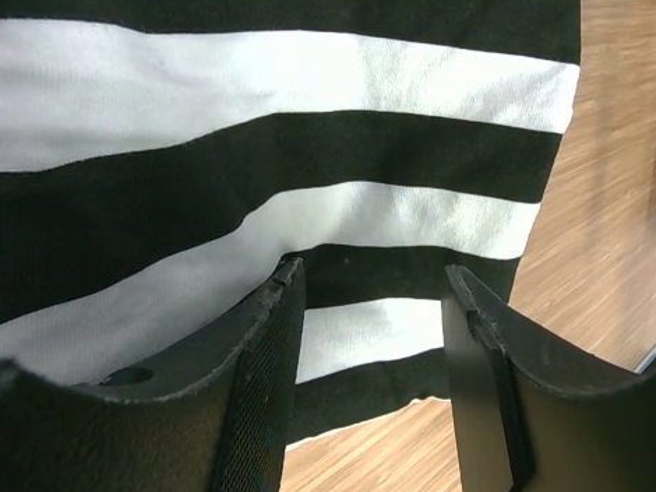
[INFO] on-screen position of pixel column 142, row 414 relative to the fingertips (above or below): below
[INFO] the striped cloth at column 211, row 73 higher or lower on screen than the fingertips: higher
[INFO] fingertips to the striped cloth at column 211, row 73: 0.068 meters
